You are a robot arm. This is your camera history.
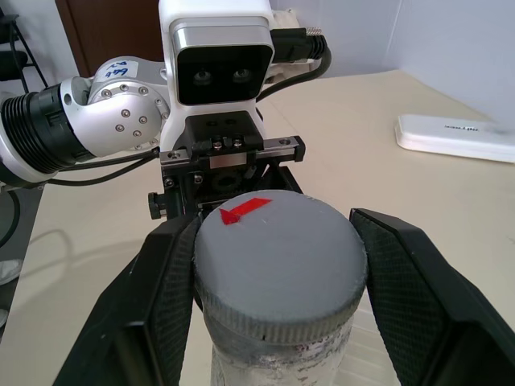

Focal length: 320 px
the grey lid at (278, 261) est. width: 5cm
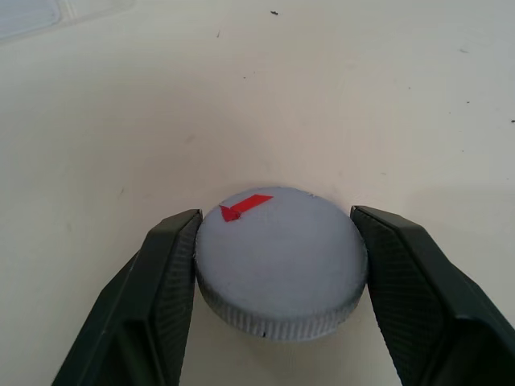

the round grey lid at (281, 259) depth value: 8cm
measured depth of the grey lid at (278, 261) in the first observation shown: 8cm
